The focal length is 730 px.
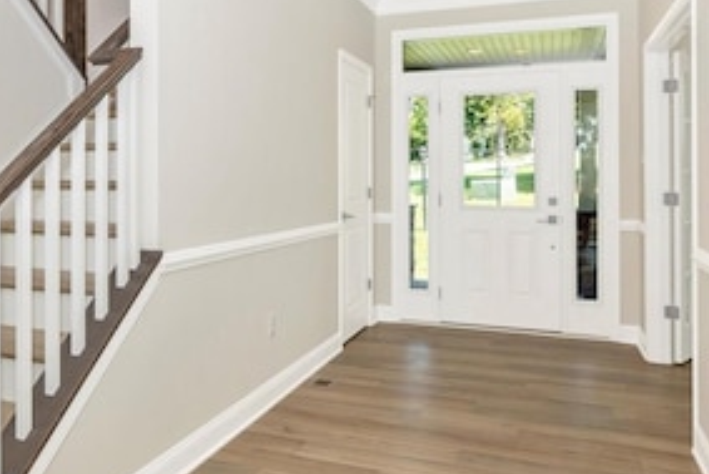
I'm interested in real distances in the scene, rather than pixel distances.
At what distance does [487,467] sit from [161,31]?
217cm

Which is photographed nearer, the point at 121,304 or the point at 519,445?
the point at 121,304

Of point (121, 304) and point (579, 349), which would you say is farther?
point (579, 349)

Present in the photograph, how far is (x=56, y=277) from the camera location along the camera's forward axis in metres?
2.06

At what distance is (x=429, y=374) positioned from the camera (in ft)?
14.6

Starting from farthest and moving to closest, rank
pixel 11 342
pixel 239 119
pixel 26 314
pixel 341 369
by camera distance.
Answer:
pixel 341 369
pixel 239 119
pixel 11 342
pixel 26 314

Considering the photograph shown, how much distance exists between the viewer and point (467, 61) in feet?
22.1

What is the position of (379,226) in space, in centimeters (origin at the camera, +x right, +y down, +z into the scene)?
(17, -9, 583)

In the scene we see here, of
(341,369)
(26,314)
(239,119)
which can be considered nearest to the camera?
(26,314)

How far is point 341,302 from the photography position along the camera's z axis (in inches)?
192

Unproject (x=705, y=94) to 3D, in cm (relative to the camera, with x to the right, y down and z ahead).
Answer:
(132, -56, 294)

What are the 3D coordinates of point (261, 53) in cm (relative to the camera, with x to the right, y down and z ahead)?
(-47, -92, 355)

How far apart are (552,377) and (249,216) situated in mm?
2164

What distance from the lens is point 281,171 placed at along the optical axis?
3.83 metres

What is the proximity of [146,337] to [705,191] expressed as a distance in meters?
2.23

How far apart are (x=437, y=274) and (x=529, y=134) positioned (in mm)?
1301

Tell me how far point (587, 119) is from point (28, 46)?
156 inches

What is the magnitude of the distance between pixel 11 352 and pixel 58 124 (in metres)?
0.79

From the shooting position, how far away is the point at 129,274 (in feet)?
8.39

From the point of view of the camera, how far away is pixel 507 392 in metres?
4.16

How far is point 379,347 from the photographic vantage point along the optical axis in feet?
16.7

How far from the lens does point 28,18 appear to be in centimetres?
337

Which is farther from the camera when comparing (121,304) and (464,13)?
(464,13)
